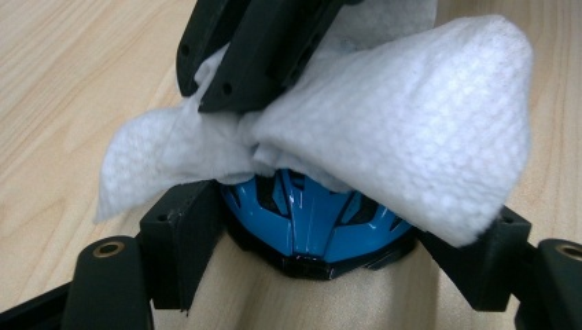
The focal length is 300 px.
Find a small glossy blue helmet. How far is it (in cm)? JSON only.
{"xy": [321, 231], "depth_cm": 8.1}
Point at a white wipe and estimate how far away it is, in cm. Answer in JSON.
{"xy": [397, 123], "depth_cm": 6.3}
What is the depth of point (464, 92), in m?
0.061
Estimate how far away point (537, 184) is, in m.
0.110
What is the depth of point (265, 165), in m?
0.081
